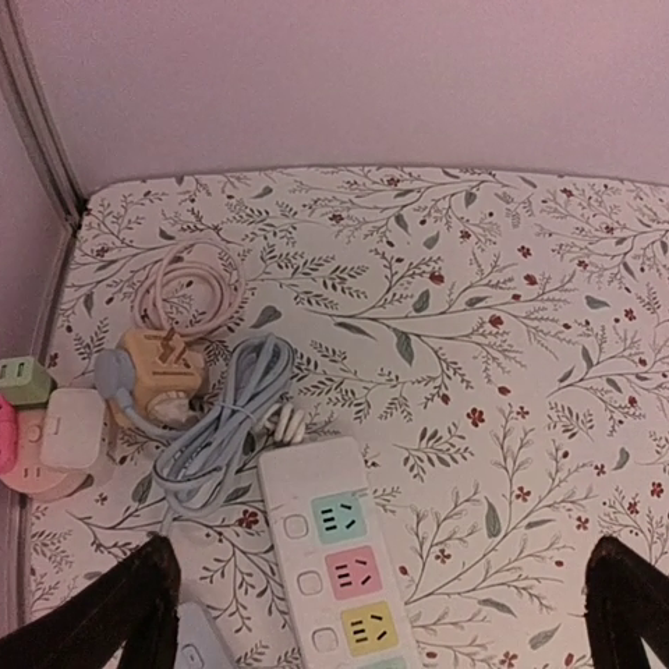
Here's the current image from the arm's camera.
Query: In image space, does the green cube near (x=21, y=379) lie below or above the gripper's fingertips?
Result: above
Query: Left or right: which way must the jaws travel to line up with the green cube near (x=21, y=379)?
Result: left
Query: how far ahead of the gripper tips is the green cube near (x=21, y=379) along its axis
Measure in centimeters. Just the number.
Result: 18
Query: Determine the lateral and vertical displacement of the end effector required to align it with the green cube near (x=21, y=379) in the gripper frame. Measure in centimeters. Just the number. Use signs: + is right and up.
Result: (-28, -7)
